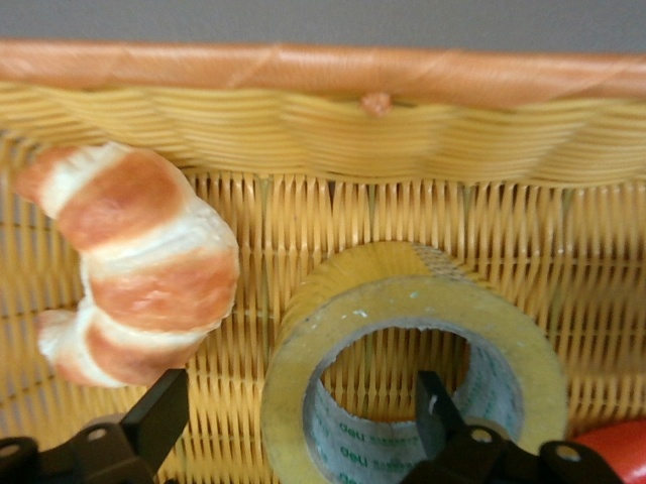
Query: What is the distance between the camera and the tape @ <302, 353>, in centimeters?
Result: about 13.4 cm
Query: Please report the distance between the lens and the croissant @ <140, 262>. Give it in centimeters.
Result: about 13.1 cm
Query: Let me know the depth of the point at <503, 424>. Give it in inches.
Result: about 6.0 in
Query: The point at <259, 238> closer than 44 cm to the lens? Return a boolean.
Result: true
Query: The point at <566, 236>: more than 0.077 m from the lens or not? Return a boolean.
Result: true
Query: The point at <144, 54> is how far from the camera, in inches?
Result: about 4.1 in
